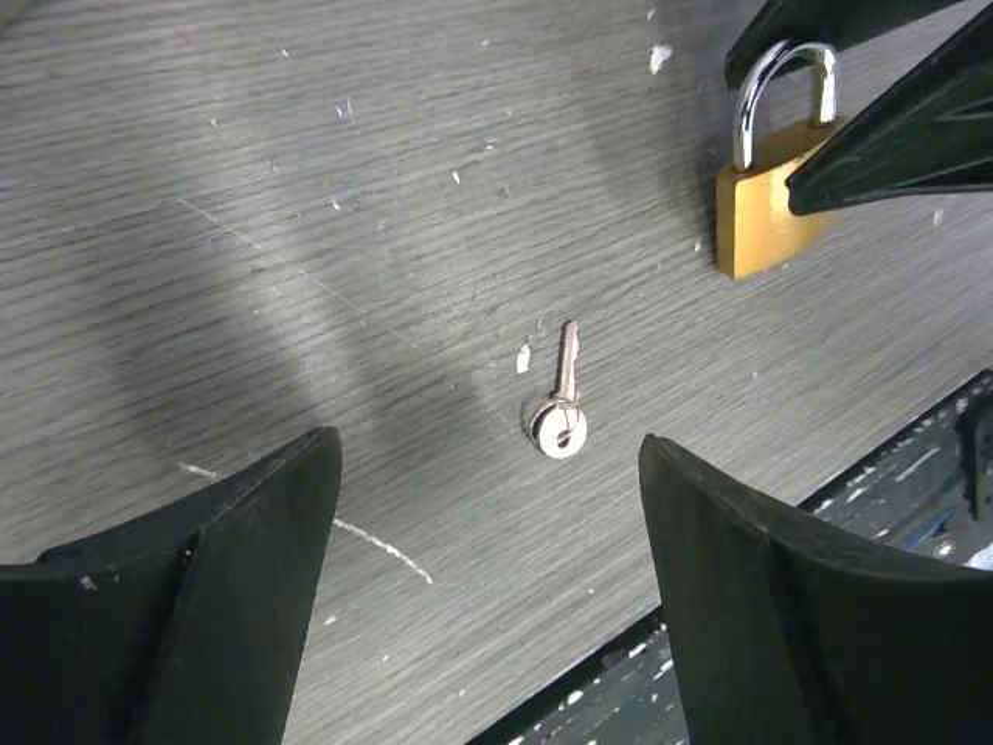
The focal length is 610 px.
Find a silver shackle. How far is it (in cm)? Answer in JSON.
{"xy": [818, 53], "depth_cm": 18.4}
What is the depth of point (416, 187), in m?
0.162
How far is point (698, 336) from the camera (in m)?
0.222
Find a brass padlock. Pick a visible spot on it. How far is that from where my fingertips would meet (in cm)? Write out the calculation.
Where the fingertips would meet: at (487, 444), depth ≈ 14.9 cm
Brass padlock: at (761, 233), depth ≈ 20.5 cm
Ahead = object depth - fingertip depth = 20.5 - 14.9 = 5.6 cm
Right of the fingertips ≈ 9.2 cm
Down from the fingertips ≈ -6.5 cm
Straight-line distance = √(ahead² + right² + down²) = √(5.6² + 9.2² + (-6.5)²) = 12.6 cm
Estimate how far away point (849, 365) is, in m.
0.271
